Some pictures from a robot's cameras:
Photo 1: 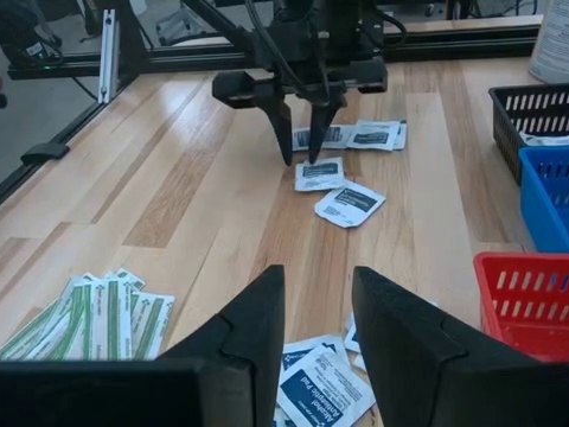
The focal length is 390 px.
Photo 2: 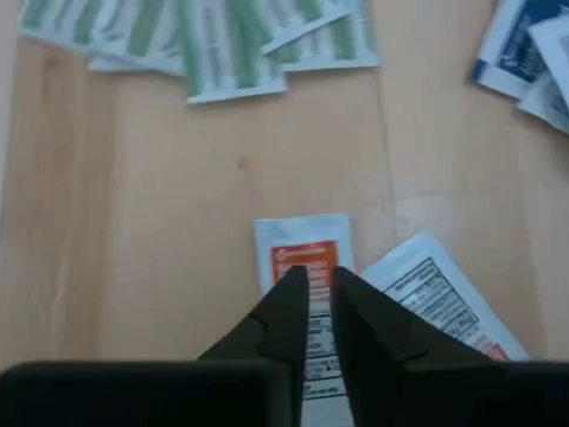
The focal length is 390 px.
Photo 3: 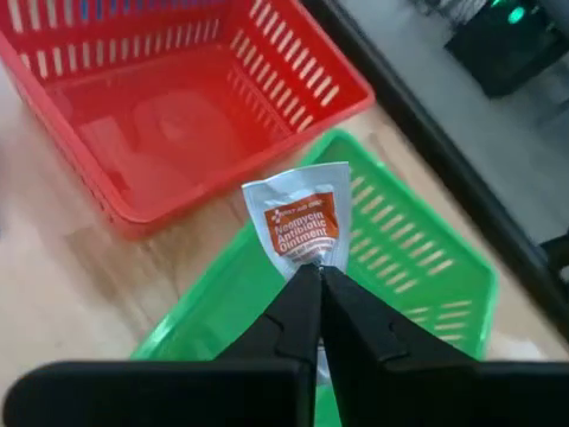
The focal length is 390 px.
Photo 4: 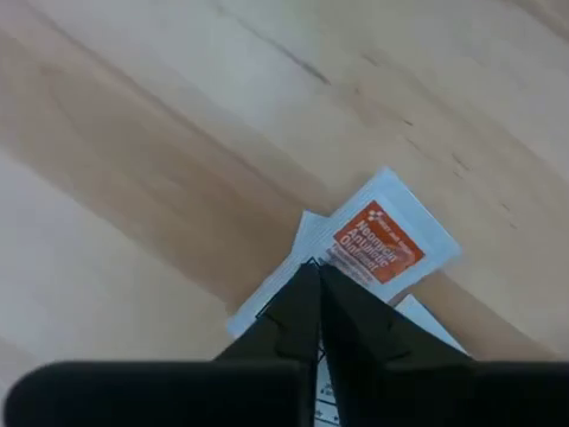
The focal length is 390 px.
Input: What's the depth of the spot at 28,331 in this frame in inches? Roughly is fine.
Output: 4
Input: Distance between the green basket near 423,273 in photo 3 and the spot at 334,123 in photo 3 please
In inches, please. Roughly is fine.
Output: 4
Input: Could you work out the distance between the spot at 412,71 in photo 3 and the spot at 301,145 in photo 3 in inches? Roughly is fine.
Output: 89
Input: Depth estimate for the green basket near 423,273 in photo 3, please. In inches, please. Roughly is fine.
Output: 8
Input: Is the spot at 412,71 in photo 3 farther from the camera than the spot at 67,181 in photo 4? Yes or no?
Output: Yes
